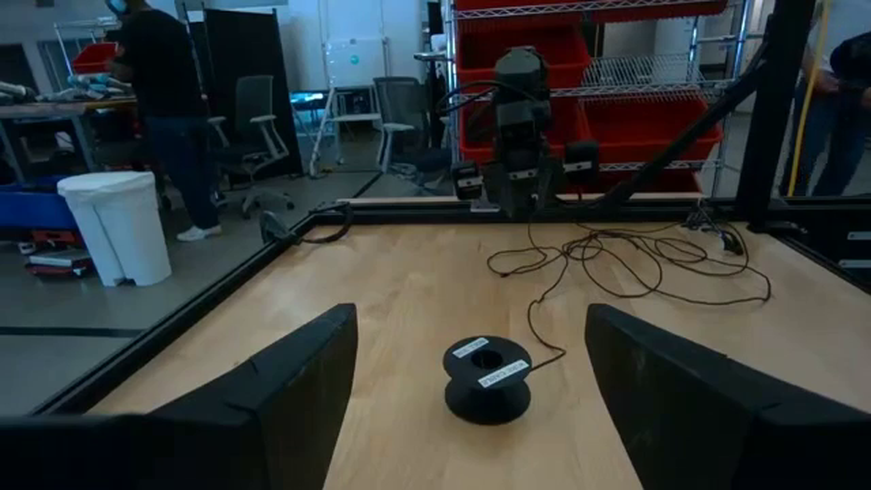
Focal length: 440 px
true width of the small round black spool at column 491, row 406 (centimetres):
5.4
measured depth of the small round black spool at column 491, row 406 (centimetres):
33.2
